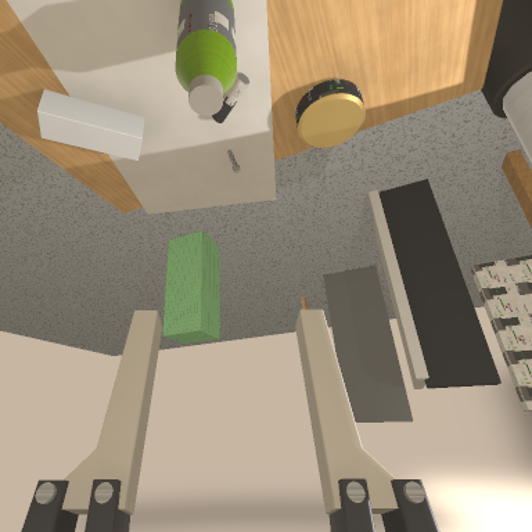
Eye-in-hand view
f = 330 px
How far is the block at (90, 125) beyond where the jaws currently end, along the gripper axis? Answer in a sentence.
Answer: The remaining forward travel before the fingers are even with the block at (90, 125) is 0.339 meters.
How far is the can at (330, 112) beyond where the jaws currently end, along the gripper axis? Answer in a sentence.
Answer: The remaining forward travel before the fingers are even with the can at (330, 112) is 0.346 meters.
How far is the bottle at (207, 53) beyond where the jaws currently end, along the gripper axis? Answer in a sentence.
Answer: The remaining forward travel before the fingers are even with the bottle at (207, 53) is 0.247 meters.
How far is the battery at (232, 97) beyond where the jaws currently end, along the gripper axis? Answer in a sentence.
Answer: The remaining forward travel before the fingers are even with the battery at (232, 97) is 0.357 meters.
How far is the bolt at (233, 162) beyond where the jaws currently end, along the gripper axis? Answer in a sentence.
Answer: The remaining forward travel before the fingers are even with the bolt at (233, 162) is 0.400 meters.
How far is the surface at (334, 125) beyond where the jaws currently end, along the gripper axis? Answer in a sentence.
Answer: The remaining forward travel before the fingers are even with the surface at (334, 125) is 0.352 meters.
